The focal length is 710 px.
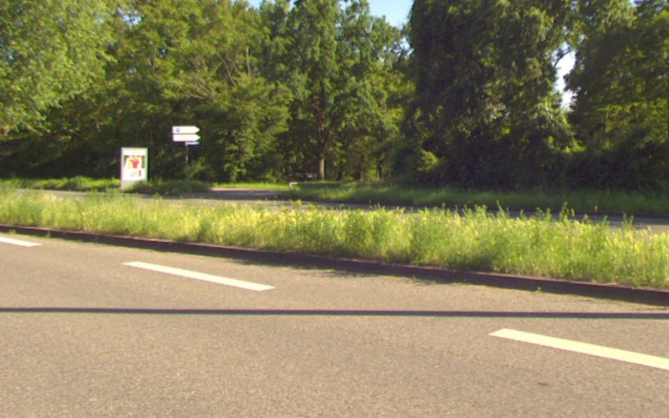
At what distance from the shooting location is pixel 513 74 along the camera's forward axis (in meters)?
28.7

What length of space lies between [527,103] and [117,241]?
68.4 ft

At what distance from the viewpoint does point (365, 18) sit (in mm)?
49872

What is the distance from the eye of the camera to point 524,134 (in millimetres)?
30058

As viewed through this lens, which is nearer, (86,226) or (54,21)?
(86,226)

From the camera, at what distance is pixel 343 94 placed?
1946 inches

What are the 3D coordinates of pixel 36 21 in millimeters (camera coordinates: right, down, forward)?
(-7135, -4444, 17761)

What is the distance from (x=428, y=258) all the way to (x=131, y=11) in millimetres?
15460

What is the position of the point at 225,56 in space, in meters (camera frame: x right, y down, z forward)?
(-7.66, -10.52, 51.06)

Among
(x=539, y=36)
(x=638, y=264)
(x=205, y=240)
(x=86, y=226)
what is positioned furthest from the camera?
(x=539, y=36)

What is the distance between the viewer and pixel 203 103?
2064 inches

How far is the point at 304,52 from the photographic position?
47.8 m

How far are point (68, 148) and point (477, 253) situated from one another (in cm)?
5366

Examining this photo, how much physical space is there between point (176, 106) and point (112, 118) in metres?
5.23

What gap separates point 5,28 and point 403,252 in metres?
12.8

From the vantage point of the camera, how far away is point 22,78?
1800cm

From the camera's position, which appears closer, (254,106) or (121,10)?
(121,10)

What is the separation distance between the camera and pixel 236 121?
44905 mm

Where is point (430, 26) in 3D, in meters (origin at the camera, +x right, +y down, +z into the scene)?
(4.46, -8.18, 32.11)

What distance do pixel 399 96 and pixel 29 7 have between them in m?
43.8

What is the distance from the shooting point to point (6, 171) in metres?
67.2

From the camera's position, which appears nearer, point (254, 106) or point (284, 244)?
point (284, 244)

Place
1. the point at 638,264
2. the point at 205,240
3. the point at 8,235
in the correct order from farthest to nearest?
the point at 8,235 → the point at 205,240 → the point at 638,264
